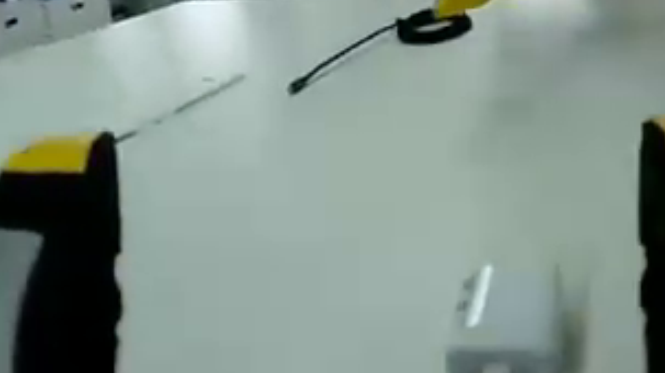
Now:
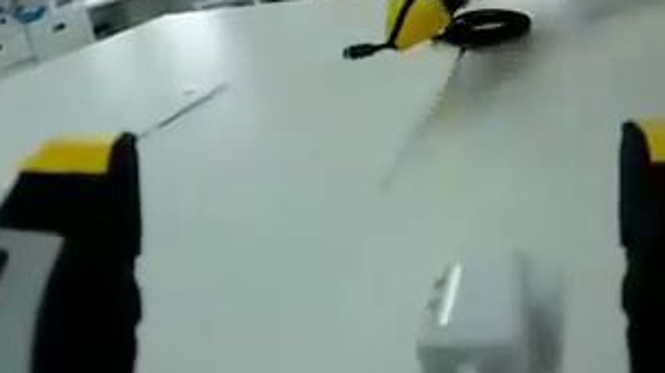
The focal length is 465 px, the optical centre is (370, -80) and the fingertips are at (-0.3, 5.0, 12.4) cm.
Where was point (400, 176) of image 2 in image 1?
[426, 177]
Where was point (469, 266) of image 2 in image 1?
[499, 268]
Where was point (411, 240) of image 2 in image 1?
[436, 240]
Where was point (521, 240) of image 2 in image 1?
[549, 244]
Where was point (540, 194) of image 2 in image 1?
[568, 199]
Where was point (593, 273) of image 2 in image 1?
[615, 275]
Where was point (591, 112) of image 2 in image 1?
[619, 121]
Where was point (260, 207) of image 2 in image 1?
[276, 200]
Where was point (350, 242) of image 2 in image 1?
[372, 240]
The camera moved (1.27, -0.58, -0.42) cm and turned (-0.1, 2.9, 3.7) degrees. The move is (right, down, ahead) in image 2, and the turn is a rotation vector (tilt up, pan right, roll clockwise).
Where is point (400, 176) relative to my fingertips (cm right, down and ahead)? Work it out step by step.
In image 1: (426, 177)
Lens distortion: too large to triangulate
Depth by eye ≈ 26.5 cm
Right of the camera ≈ 1.9 cm
Down from the camera ≈ 16.5 cm
Offset = (right, down, depth) - fingertips = (1.9, 16.5, 26.5) - (-0.3, 5.0, 12.4) = (2.2, 11.5, 14.1) cm
Between the fingers? no
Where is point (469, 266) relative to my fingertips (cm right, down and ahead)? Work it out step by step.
In image 1: (499, 268)
Lens distortion: too large to triangulate
Depth by eye ≈ 13.5 cm
Right of the camera ≈ 3.7 cm
Down from the camera ≈ 12.9 cm
Offset = (right, down, depth) - fingertips = (3.7, 12.9, 13.5) - (-0.3, 5.0, 12.4) = (4.0, 7.9, 1.1) cm
Between the fingers? no
